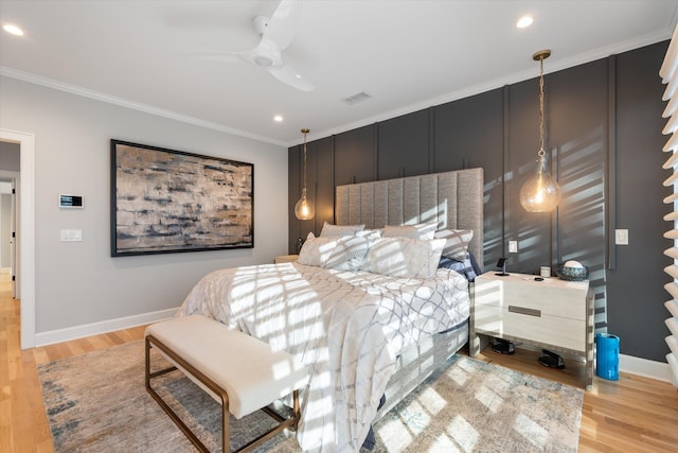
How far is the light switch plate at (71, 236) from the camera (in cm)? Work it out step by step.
Edges: (60, 235), (82, 235)
Physical span ≈ 25.2 cm
Apparent span = 82 − 60 = 22 px
Focal length ≈ 300 px
Depth = focal length × physical span / apparent span = 300 × 25.2 / 22 = 343.6 cm
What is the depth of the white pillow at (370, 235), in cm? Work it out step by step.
Edges: (355, 234), (381, 234)
Physical span ≈ 31.2 cm
Apparent span = 381 − 355 = 26 px
Depth = focal length × physical span / apparent span = 300 × 31.2 / 26 = 360.0 cm
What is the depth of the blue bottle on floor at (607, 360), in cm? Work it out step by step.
Edges: (607, 333), (607, 380)
Physical span ≈ 37.5 cm
Apparent span = 380 − 333 = 47 px
Depth = focal length × physical span / apparent span = 300 × 37.5 / 47 = 239.4 cm
